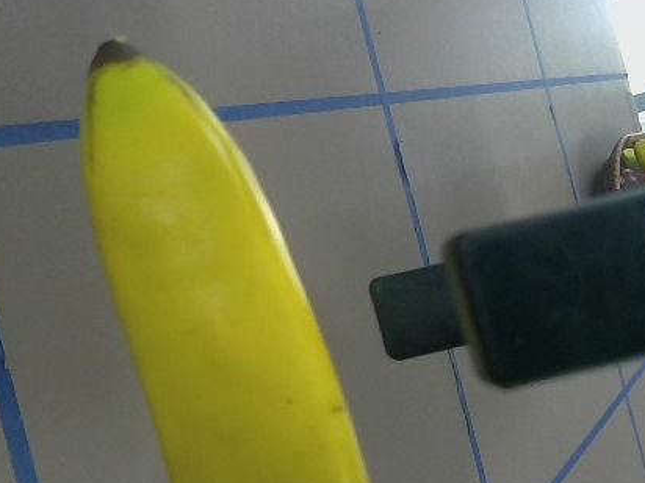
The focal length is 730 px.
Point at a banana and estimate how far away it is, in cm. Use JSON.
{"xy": [266, 471], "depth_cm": 11.6}
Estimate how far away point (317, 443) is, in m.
0.118
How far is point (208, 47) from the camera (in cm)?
42.3
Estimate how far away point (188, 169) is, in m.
0.130
